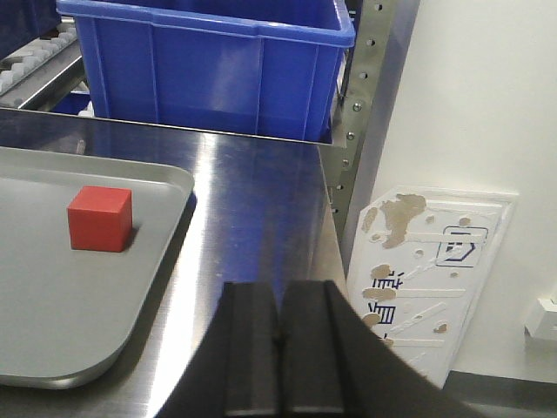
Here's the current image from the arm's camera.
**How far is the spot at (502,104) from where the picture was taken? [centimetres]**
78.4

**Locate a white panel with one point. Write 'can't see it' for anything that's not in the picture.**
(435,271)

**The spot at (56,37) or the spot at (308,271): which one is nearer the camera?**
spot at (308,271)

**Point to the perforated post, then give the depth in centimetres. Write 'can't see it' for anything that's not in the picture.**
(365,104), 69.7 cm

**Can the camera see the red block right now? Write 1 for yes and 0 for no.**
1

